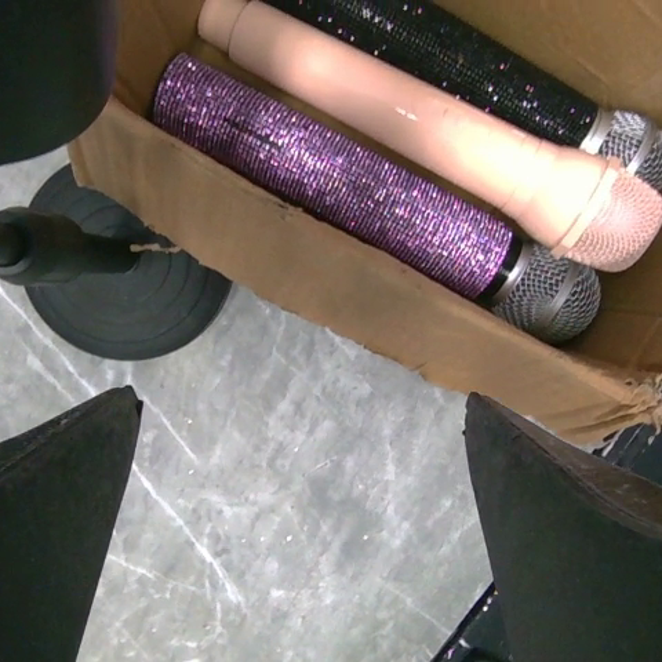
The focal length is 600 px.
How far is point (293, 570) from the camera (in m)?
0.345
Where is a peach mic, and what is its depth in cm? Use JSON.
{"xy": [586, 210], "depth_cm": 24.9}
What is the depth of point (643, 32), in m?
0.242
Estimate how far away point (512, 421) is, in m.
0.119
